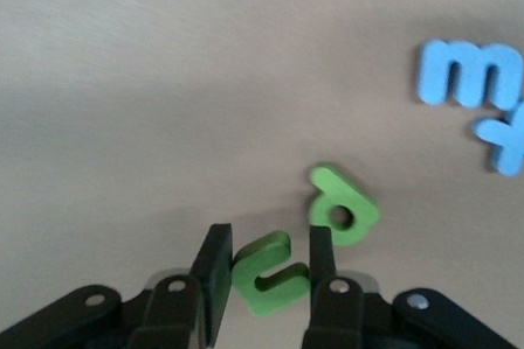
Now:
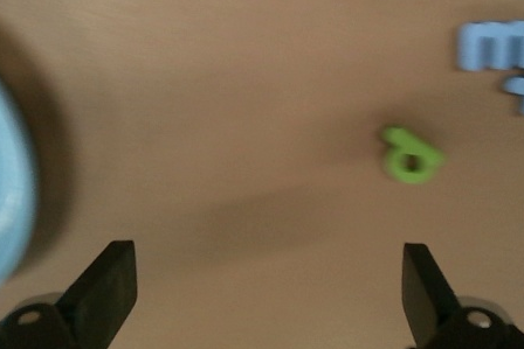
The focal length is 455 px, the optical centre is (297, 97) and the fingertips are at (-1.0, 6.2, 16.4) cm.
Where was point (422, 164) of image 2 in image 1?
[351, 219]
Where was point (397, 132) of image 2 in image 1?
[324, 173]
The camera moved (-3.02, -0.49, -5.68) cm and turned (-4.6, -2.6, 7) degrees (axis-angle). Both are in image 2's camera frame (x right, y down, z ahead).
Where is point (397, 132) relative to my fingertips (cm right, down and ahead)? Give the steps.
In image 1: (324, 173)
Lens distortion: small
Without the rotation = (324, 173) rotated by (4.6, 2.6, -7) degrees = (351, 131)
Disparity in x = 351 - 397 = -46 px
Pixels from centre = 351 - 297 = 54 px
Depth = (focal length * move right - pixels from centre * move ahead) / disparity = (455 * (-3.02) - 54 * (-5.68)) / (-46) = (-1374.1 - (-306.72)) / (-46) = -1067.38 / (-46) = 23.2 cm
Right of the camera = (x - centre x) * depth / focal length = (397 - 297) * 23.2 / 455 = 5.1 cm
Down from the camera = (y - centre y) * depth / focal length = (132 - 97) * 23.2 / 455 = 1.8 cm
Offset = (right, down, depth) - fingertips = (5.1, 1.8, 23.2) - (-1.0, 6.2, 16.4) = (6.1, -4.4, 6.8) cm
Is that point where the fingertips would close? no
